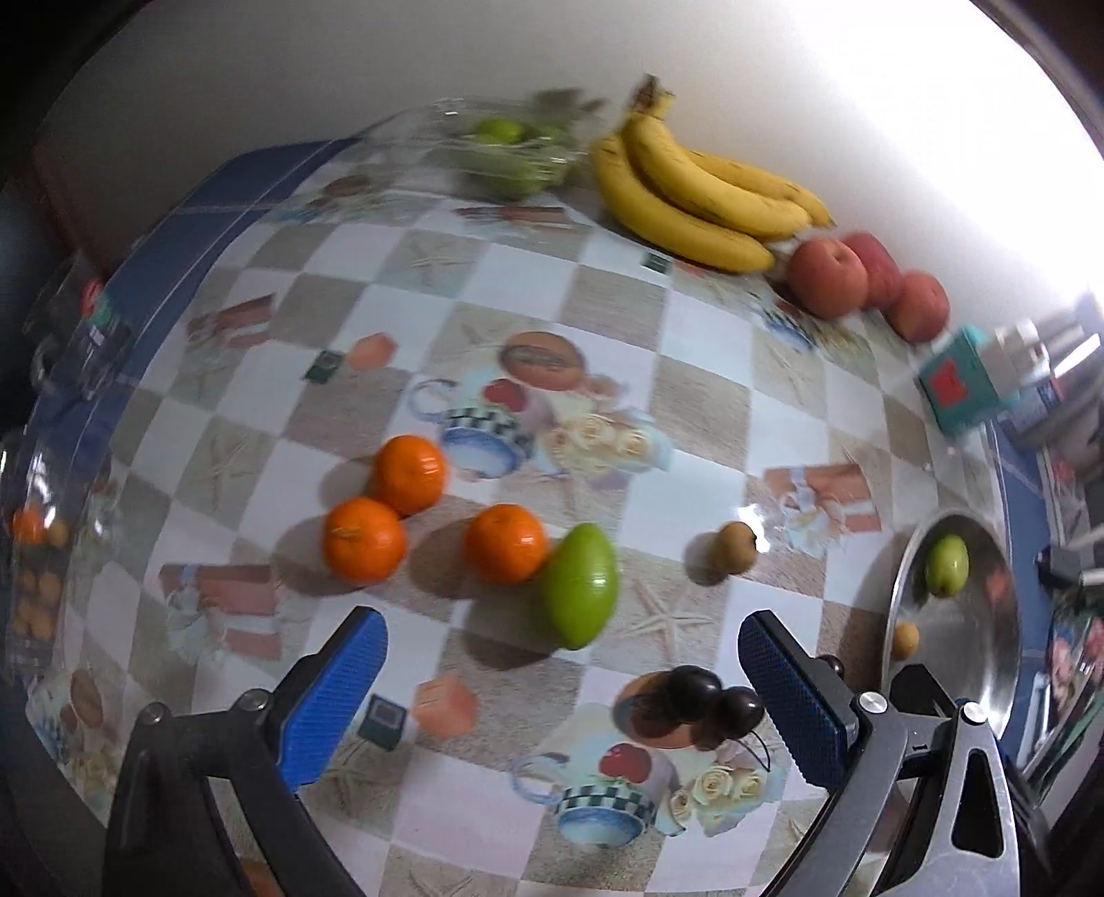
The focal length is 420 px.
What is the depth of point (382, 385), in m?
0.22
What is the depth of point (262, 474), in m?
0.20
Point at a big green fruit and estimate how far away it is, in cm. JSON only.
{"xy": [580, 574], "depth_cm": 16.7}
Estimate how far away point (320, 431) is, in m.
0.21
